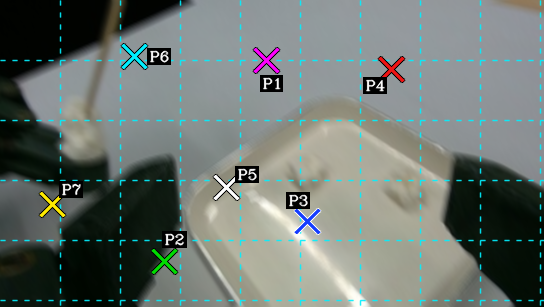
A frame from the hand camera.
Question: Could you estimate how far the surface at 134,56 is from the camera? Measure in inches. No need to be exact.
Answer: Around 16 inches

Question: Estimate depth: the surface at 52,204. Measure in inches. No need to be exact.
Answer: Around 10 inches

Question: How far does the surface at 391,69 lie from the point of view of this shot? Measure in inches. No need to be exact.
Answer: Around 11 inches

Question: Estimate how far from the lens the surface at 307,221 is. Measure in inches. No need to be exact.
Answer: Around 8 inches

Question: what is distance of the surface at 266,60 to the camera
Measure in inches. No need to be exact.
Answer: Around 13 inches

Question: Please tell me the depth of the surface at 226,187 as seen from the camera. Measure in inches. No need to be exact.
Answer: Around 9 inches

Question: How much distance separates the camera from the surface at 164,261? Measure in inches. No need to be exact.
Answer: Around 8 inches

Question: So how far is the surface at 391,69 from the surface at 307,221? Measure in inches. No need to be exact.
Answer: Around 7 inches

